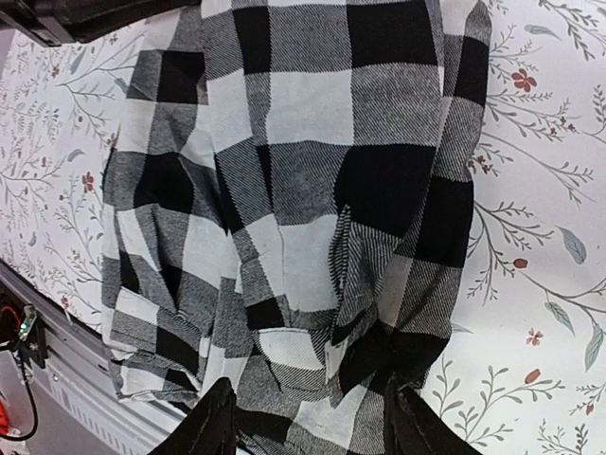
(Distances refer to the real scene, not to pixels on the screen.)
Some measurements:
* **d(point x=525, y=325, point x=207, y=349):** 183 mm
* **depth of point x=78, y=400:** 268 mm
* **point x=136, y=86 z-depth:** 181 mm
